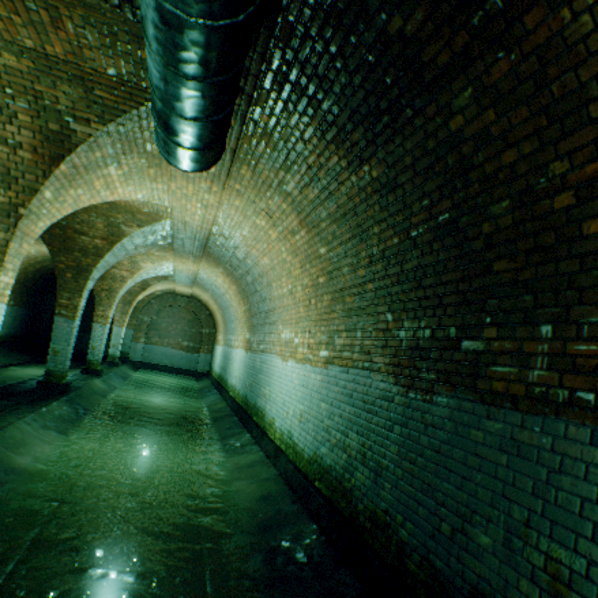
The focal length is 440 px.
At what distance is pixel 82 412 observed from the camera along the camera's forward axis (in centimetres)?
990

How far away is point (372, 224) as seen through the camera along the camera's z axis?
4709 mm

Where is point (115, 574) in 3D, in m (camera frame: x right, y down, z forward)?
(-1.76, 2.64, 3.91)

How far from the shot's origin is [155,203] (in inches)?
350

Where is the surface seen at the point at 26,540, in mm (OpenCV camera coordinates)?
(-2660, 2361, 4020)

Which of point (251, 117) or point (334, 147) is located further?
point (251, 117)

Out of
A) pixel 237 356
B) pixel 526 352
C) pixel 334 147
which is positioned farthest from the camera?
pixel 237 356

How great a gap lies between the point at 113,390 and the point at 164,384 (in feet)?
20.4

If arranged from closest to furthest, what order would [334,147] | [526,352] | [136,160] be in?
[526,352] < [334,147] < [136,160]

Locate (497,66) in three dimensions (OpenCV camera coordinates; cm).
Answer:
(115, -132, 268)

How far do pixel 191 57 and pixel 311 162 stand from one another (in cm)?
263

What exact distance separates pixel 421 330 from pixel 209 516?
3689 millimetres

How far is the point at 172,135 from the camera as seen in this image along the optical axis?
142 inches

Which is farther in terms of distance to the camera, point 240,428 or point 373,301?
point 240,428

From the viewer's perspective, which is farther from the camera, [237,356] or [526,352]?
[237,356]

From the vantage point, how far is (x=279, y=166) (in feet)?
18.7

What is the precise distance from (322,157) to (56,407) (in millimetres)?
7769

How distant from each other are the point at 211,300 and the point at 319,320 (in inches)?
594

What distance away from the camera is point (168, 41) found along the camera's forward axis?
2.52 meters

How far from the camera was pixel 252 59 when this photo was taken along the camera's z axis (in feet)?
12.8

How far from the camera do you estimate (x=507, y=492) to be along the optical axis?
2.61 meters

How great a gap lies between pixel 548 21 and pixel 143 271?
14.9 meters

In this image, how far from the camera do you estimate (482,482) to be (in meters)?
2.82
